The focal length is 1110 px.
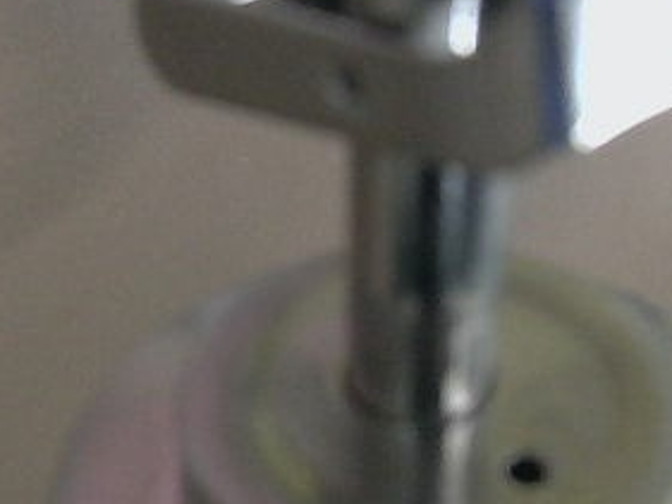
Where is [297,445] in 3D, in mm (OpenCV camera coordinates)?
(-4, 20, 112)

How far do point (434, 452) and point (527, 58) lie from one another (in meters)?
0.04

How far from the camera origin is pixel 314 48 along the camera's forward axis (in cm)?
10.3

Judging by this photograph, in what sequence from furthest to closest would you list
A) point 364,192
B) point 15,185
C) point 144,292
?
point 144,292 > point 15,185 > point 364,192

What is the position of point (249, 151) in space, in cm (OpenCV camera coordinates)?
(-2.5, -2.9, 32.6)

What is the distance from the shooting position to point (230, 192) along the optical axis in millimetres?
327

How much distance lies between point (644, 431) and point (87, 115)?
192 millimetres

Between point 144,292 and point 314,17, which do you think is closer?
point 314,17

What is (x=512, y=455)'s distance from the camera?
11.1 centimetres

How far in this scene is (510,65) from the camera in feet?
0.29

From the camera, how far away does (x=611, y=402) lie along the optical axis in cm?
11.8

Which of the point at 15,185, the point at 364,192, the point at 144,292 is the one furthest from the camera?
the point at 144,292

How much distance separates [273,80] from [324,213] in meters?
0.26

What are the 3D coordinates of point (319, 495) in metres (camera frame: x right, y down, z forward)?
(-0.002, 0.024, 0.107)

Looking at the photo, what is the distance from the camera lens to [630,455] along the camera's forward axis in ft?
0.36

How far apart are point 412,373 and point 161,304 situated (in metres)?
0.23

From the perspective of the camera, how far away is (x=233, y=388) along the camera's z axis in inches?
4.66

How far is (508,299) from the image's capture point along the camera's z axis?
0.13 metres

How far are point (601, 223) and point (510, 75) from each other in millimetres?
470

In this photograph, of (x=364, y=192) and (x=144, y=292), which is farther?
(x=144, y=292)

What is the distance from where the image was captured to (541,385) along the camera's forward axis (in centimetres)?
11.9
